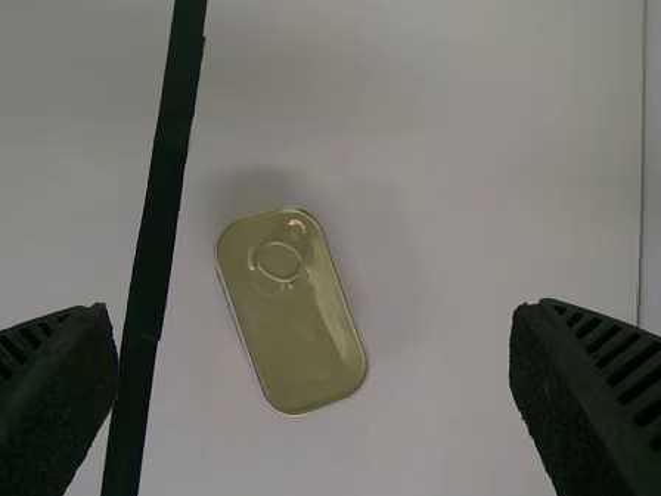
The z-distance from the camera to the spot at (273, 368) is 28 cm.
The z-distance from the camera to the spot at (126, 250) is 32 cm.
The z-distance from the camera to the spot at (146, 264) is 32 cm.
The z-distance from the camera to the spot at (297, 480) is 31 cm.
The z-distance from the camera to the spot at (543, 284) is 37 cm.
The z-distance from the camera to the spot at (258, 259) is 29 cm.
